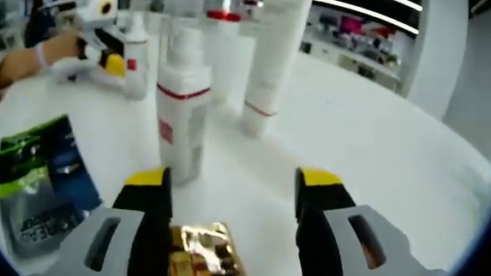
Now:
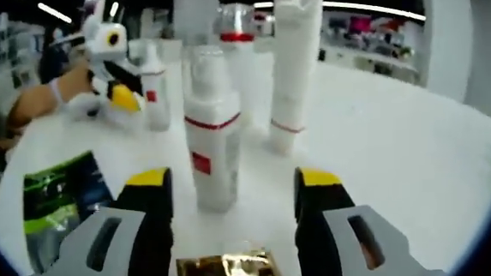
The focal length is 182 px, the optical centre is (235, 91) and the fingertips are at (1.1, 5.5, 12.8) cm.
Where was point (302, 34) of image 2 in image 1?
[287, 23]
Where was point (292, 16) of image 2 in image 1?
[280, 4]
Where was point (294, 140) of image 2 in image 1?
[267, 124]
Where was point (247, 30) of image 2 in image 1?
[234, 10]
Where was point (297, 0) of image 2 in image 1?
out of view
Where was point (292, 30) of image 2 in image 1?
[278, 17]
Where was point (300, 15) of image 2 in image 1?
[288, 4]
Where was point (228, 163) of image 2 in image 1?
[192, 135]
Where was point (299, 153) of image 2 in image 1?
[270, 137]
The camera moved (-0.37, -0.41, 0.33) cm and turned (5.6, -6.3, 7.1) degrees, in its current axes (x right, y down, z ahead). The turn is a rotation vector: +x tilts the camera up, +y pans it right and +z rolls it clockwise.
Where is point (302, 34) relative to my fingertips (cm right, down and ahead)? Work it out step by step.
In image 1: (287, 23)
Lens distortion: small
Without the rotation = (287, 23) rotated by (-5.6, 6.3, -7.1) degrees = (299, 34)
Shift in x = 299 - 302 = -3 px, too small to triangulate
Depth by eye ≈ 15.6 cm
Right of the camera ≈ 6.3 cm
Down from the camera ≈ -5.3 cm
From the fingertips = (right, down, depth) - fingertips = (6.3, -5.3, 15.6) - (1.1, 5.5, 12.8) = (5.2, -10.8, 2.8) cm
Would closing now pinch that exact spot? no
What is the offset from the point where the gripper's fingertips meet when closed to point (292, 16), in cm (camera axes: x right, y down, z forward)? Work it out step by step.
In image 1: (280, 4)
Lens distortion: too large to triangulate
Depth by eye ≈ 15.9 cm
Right of the camera ≈ 5.5 cm
Down from the camera ≈ -7.2 cm
From the fingertips = (right, down, depth) - fingertips = (5.5, -7.2, 15.9) - (1.1, 5.5, 12.8) = (4.4, -12.7, 3.1) cm
Would closing now pinch that exact spot? no
